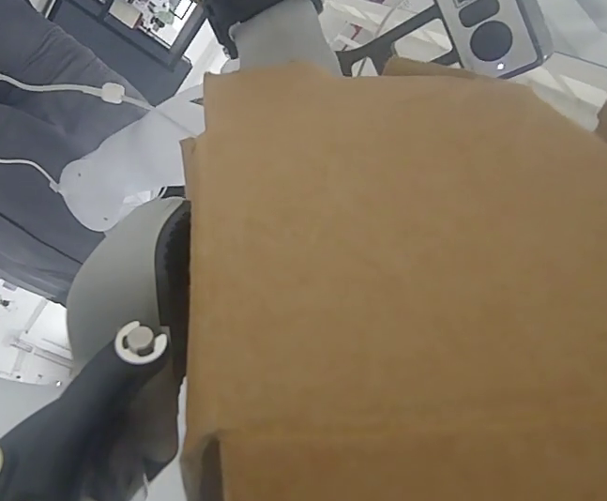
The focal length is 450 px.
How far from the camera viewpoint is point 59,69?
71.2 cm

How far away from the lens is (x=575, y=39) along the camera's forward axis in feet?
17.65

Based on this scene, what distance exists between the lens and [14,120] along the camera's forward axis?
63.5 centimetres

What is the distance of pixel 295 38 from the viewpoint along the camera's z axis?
204mm

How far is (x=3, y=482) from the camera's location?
0.193ft

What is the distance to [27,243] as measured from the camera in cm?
64.6

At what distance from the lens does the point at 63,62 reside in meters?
0.72

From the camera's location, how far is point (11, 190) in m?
0.62

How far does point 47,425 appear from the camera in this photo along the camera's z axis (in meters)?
0.07
